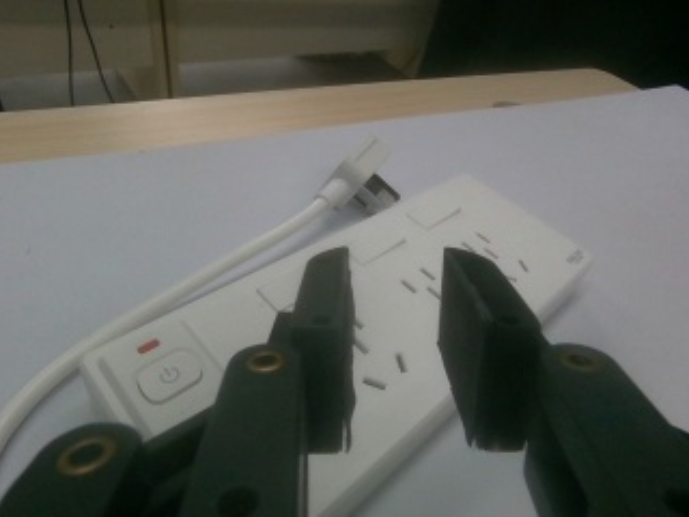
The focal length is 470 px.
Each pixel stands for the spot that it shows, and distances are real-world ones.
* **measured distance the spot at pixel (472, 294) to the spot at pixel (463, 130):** 306 mm
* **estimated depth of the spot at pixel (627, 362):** 216 mm
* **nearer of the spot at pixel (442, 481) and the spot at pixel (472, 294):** the spot at pixel (472, 294)
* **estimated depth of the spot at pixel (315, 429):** 82 mm
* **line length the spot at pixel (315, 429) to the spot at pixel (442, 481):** 102 mm
